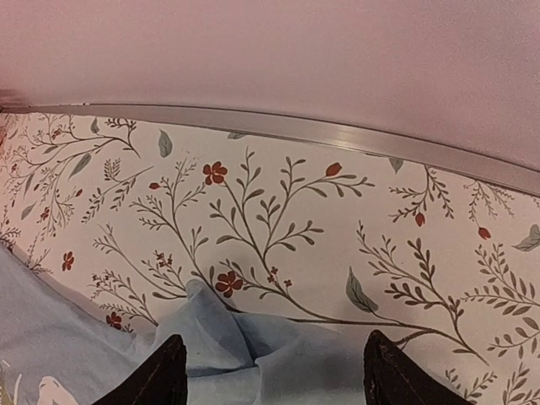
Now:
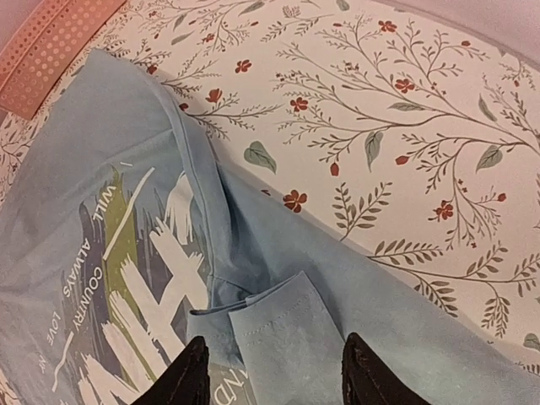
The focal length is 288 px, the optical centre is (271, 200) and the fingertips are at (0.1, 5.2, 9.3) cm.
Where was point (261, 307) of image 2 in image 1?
out of view
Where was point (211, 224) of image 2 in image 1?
out of view
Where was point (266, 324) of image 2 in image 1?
out of view
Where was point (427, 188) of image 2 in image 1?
out of view
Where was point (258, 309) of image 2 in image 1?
out of view
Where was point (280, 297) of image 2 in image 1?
out of view
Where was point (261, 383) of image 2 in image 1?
out of view
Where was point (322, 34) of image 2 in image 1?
[137, 205]
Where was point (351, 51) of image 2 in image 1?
[165, 233]
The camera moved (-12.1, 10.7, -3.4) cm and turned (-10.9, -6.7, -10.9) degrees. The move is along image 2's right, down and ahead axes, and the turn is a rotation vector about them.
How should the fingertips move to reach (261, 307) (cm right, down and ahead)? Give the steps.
In image 1: out of view, so can't triangulate
Estimated depth: about 16.0 cm
Right of the camera: about -0.6 cm
Down from the camera: about 6.2 cm
Offset = (right, down, depth) - fingertips = (-0.6, 6.2, 16.0) - (0.1, 5.2, 9.3) = (-0.7, 1.0, 6.7) cm
Between the fingers? no
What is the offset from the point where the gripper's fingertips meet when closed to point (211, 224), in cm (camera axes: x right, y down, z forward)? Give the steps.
In image 1: out of view, so can't triangulate
Estimated depth: about 20.0 cm
Right of the camera = (x - centre x) * depth / focal length = (211 - 271) * 20.0 / 288 = -4.2 cm
Down from the camera = (y - centre y) * depth / focal length = (224 - 200) * 20.0 / 288 = 1.7 cm
Offset = (right, down, depth) - fingertips = (-4.2, 1.7, 20.0) - (0.1, 5.2, 9.3) = (-4.3, -3.5, 10.7) cm
Between the fingers? no
